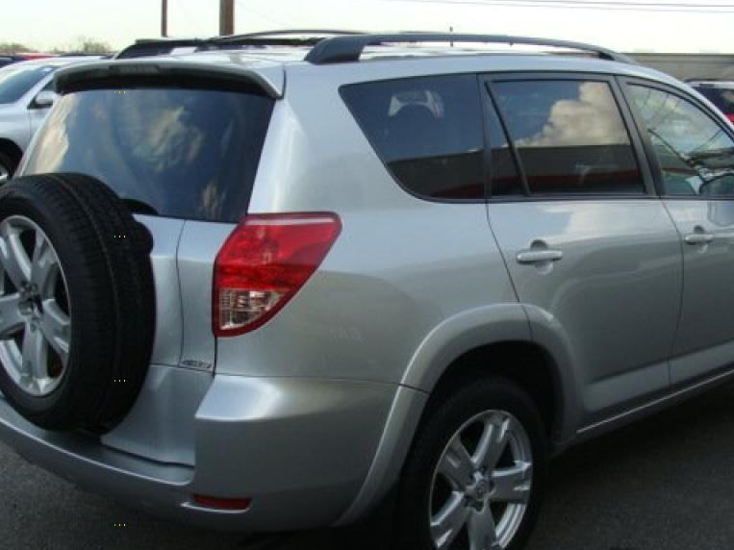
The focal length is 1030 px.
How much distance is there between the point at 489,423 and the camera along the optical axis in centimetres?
333

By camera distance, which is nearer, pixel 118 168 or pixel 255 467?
pixel 255 467

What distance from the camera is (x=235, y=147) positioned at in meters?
2.97

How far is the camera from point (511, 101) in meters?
3.59

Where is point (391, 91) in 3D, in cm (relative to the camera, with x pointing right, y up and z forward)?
(8, 58, 323)

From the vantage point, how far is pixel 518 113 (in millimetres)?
3593

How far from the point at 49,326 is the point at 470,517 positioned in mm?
1436

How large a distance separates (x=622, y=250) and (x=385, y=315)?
122 centimetres

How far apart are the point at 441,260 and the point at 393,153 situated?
1.19 feet

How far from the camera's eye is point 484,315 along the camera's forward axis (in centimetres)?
316

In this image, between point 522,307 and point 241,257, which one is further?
point 522,307

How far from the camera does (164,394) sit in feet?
9.54

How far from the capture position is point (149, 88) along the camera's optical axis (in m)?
3.30

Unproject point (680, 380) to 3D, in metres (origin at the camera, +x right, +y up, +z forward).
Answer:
(1.28, -0.43, 4.14)

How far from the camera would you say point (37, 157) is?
3.72m

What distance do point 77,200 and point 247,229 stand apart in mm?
506

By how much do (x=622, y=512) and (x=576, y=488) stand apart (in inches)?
10.9

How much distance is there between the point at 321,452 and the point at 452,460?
1.86ft

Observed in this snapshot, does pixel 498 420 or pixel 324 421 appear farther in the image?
pixel 498 420

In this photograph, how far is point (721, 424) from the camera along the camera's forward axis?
510 cm

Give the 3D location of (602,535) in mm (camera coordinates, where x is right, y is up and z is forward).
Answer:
(883, -975, 3823)
